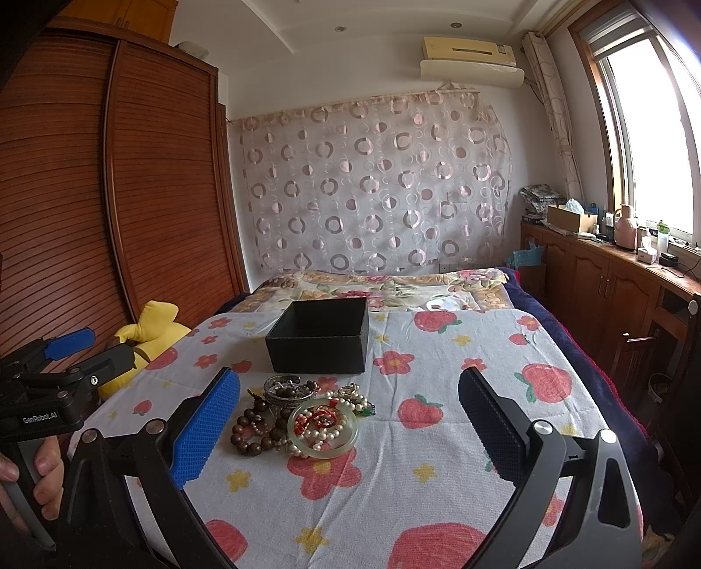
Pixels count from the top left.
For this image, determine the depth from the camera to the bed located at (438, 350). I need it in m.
0.364
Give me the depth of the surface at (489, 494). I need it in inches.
6.0
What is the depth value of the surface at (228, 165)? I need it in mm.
2011
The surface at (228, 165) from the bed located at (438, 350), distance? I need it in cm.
237.7
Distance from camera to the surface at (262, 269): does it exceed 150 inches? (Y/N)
N
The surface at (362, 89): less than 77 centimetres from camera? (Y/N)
N
